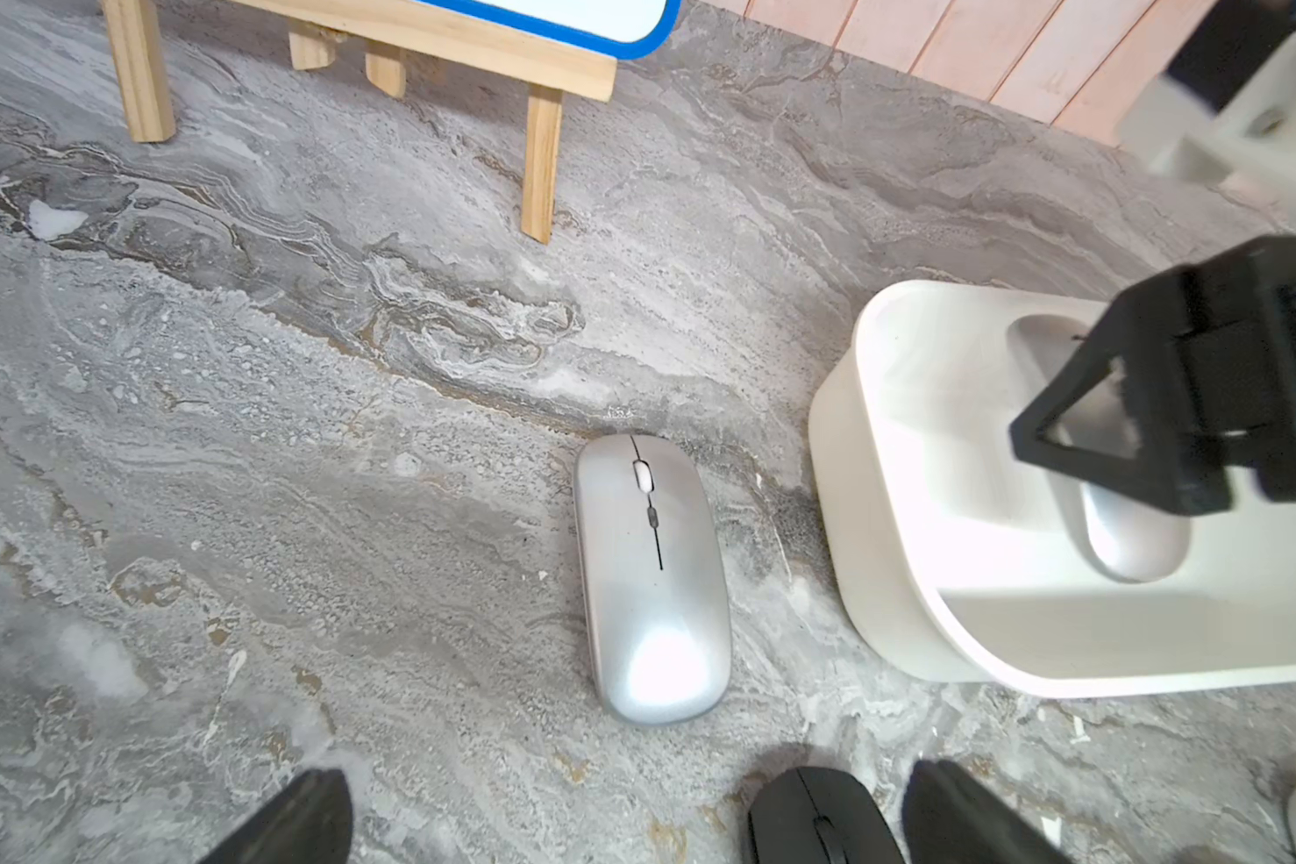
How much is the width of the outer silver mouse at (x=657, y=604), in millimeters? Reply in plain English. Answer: To grasp the outer silver mouse at (x=657, y=604), the gripper must open about 54 mm.
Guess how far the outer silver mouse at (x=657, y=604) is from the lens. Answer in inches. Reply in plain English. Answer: In camera coordinates, the outer silver mouse at (x=657, y=604) has a depth of 8.5 in.
